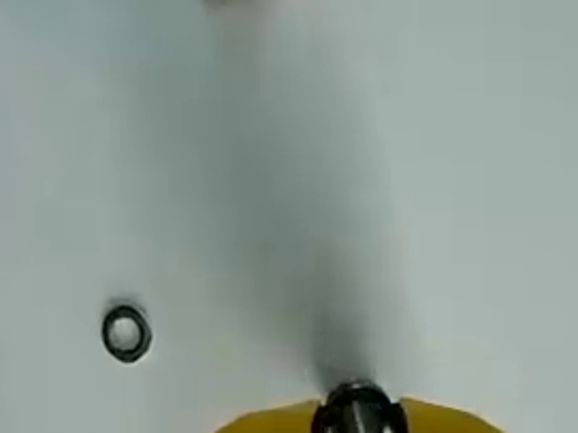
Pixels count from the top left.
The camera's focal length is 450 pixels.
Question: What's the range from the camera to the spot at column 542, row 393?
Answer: Looks like 12.5cm.

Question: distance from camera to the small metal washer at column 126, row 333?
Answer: The depth is 14.3cm.

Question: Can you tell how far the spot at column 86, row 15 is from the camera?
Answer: Approximately 17.5cm.

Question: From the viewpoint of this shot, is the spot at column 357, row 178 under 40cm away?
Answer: yes

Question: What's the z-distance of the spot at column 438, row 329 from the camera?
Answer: Its depth is about 13.4cm.

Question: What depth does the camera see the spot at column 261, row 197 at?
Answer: About 14.8cm.

